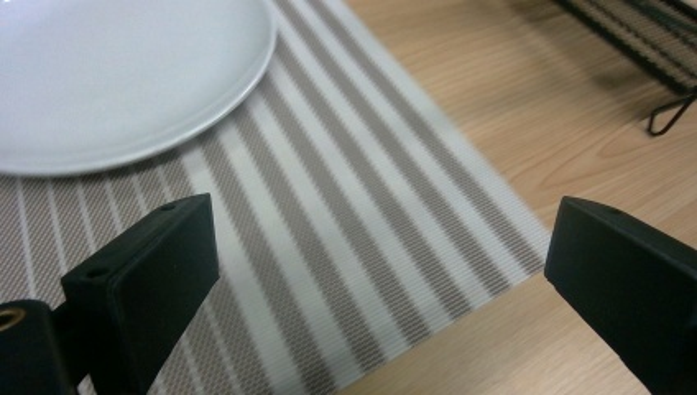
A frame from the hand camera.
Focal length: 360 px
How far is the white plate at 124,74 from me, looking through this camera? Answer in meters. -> Around 0.219 m
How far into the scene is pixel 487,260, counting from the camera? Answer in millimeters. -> Around 172 mm
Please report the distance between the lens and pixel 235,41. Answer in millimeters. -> Around 231 mm
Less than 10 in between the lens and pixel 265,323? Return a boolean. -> True
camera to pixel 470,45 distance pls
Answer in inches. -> Around 10.1 in
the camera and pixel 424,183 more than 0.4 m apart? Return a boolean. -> False
